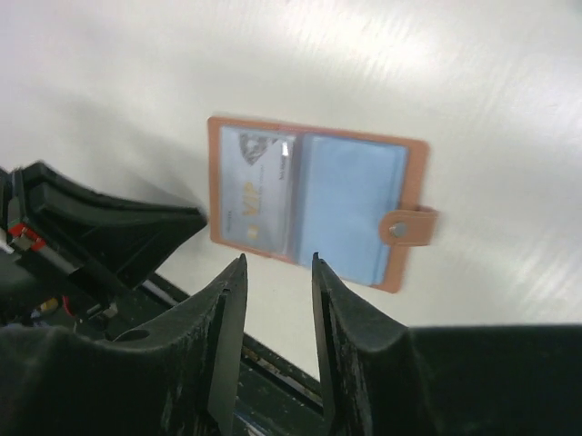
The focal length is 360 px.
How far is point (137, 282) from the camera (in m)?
0.277
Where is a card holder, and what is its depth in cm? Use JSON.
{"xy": [297, 191], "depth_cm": 25.1}
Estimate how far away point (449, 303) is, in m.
0.236
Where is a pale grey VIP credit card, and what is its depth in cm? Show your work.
Position in the image: (255, 156)
Opposite edges: (249, 245), (258, 130)
Span in the image = √((258 − 249)² + (245 − 130)²) = 115 px
Real span ≈ 9.0 cm
Distance from the camera = focal length × real span / span in the image = 360 × 9.0 / 115 = 28.2 cm
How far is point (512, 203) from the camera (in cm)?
20.5
